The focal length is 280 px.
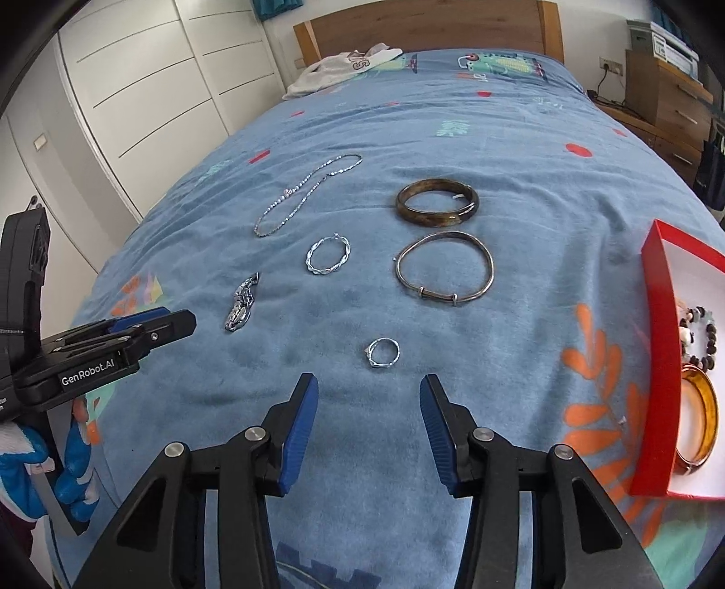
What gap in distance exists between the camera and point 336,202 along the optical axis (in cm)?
27.0

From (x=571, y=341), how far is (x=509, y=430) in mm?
62

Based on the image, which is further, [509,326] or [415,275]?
[415,275]

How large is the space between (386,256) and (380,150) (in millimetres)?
211

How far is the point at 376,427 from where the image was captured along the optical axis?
13.8cm

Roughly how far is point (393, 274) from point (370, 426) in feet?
0.347

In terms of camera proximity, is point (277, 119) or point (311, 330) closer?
point (311, 330)

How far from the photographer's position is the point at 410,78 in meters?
0.761

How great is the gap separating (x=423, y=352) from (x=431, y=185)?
17.8 cm

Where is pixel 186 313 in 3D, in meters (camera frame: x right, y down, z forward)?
(-0.126, 0.003, 0.163)

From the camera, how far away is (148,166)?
0.810 m

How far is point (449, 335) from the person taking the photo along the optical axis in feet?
0.521

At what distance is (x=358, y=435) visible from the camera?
0.139 meters

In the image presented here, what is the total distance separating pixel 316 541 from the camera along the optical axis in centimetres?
10.9

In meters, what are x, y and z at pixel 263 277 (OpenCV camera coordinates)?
(-0.094, -0.028, 0.235)

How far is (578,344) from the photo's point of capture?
0.125 metres

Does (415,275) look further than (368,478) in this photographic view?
Yes
